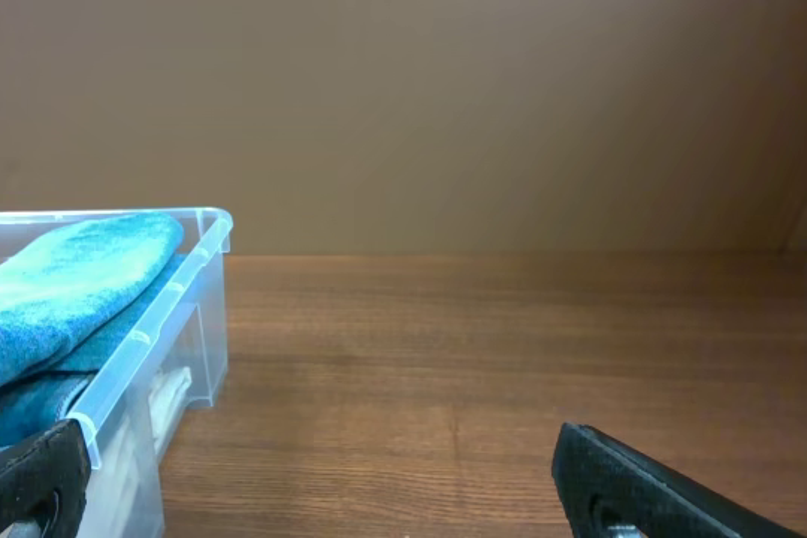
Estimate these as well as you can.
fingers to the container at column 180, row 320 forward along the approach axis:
165 millimetres.
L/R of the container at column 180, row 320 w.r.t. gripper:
Left.
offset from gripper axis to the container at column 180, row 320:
Left: 88 millimetres and down: 71 millimetres.
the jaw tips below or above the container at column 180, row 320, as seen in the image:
Below.
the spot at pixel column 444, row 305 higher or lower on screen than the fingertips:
Higher.
